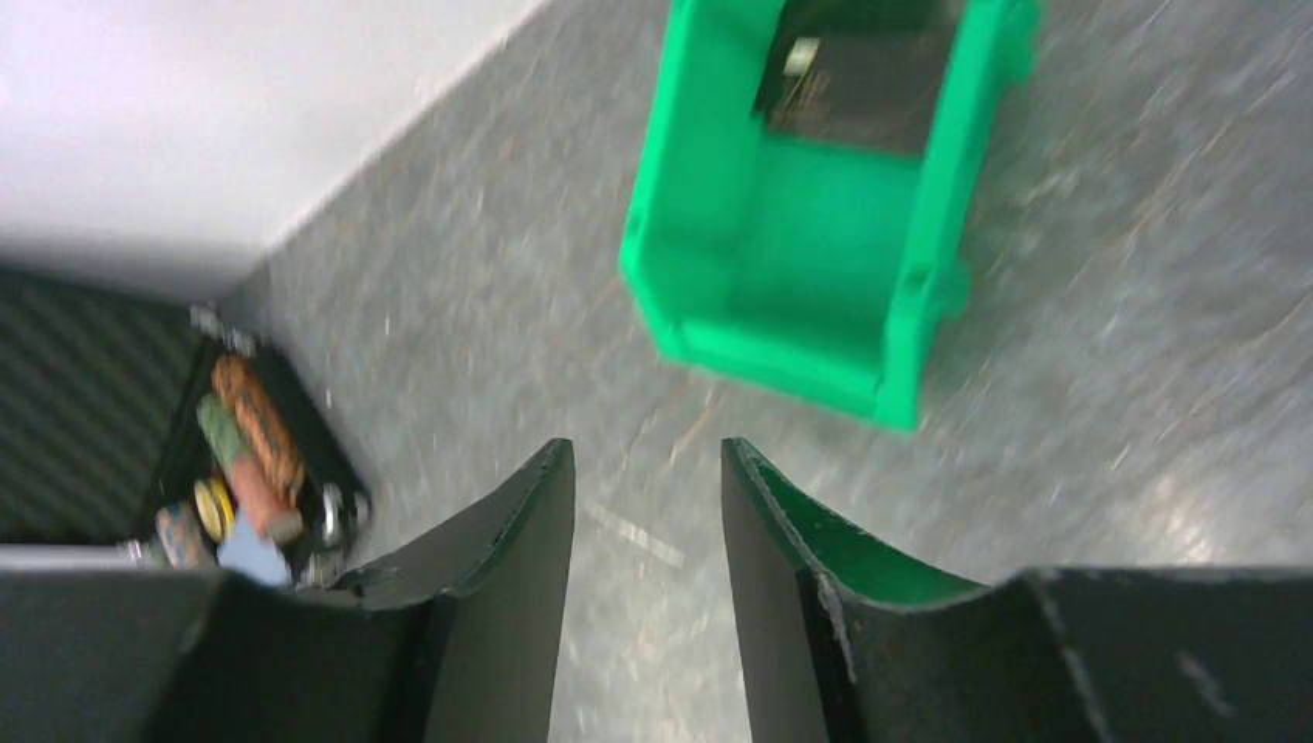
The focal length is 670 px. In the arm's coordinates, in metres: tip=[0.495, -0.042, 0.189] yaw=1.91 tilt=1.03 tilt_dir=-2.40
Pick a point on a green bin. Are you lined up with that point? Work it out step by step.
Green bin: pixel (790, 267)
Where the gripper would land if lowered vertically: (852, 422)
Gap right in the picture: about -0.035 m
Gap up in the picture: about 0.070 m
Picture right, in the arm's axes = (cos(yaw), sin(yaw)) = (cos(1.91), sin(1.91)) = (-0.333, 0.943)
Picture up, in the arm's axes = (-sin(yaw), cos(yaw)) = (-0.943, -0.333)
Move = gap right * picture right + gap up * picture up = -0.035 * (-0.333, 0.943) + 0.070 * (-0.943, -0.333) = (-0.054, -0.056) m
New position = tip + move = (0.495, -0.042) + (-0.054, -0.056) = (0.441, -0.098) m
Distance to move = sqrt((-0.054)^2 + (-0.056)^2) = 0.078 m
Lined up (within 0.02 m)? 0.078 >= 0.02, so no
